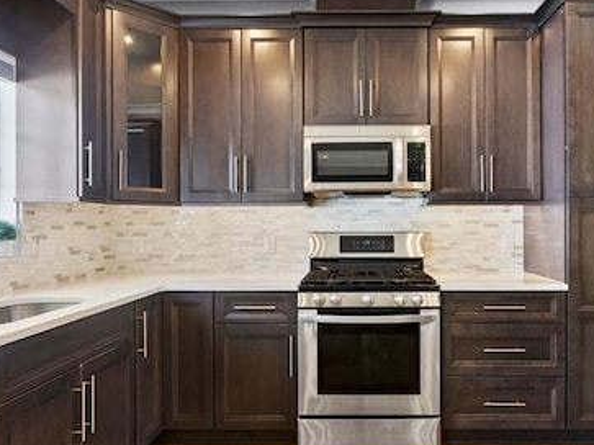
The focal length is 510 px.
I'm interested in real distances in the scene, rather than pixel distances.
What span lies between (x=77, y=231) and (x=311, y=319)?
150 cm

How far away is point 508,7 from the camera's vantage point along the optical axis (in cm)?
325

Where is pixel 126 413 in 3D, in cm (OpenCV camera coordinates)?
(-80, 91, 251)

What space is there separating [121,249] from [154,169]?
716 millimetres

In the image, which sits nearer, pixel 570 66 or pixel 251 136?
pixel 570 66

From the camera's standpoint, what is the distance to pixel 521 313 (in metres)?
2.68

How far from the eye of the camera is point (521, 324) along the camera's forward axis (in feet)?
8.79

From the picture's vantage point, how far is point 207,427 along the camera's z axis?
2881 mm

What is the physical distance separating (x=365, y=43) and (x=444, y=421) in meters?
2.26

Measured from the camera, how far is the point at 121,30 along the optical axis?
2.98 metres

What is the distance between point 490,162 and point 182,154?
1.91 m

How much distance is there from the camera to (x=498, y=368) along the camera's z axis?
269 centimetres

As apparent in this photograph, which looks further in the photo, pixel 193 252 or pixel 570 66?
pixel 193 252

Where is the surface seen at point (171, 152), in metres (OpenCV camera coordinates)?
(-0.75, -0.42, 3.22)

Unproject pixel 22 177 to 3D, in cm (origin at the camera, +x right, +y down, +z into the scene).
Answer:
(-137, -22, 275)

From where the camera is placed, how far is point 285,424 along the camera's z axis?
2823 mm

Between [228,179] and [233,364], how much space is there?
1.12 metres

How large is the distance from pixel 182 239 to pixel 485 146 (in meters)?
2.09

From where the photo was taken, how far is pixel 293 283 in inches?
114

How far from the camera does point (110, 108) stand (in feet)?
9.60

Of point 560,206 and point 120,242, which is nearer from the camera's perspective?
point 560,206
